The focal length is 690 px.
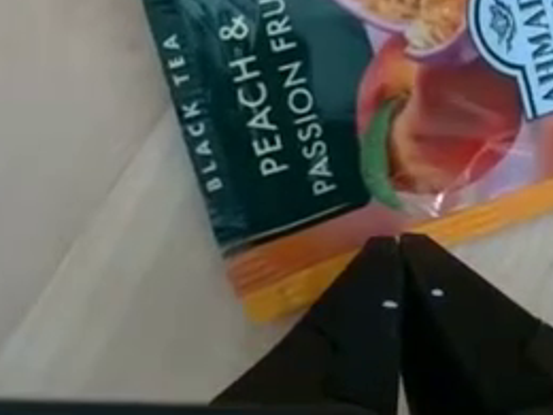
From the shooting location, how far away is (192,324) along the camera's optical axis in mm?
103

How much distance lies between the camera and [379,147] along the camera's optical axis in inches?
4.20

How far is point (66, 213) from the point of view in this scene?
4.01 inches

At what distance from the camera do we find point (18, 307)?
0.328 feet

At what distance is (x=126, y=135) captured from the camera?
104 mm

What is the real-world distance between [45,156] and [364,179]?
0.156 feet

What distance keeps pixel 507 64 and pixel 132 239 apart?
6.5cm

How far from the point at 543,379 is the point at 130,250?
6.1cm

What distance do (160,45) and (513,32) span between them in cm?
5.6

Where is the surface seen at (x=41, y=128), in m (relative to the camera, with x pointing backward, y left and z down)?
(-0.102, 0.034, -0.012)

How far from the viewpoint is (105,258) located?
0.335 ft

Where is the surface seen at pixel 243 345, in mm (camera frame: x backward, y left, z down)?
(-104, 5, 20)

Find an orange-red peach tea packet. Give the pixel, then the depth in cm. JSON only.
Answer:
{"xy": [379, 60], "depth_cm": 10.5}

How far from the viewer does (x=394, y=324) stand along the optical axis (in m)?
0.077

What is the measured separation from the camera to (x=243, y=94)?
0.337ft
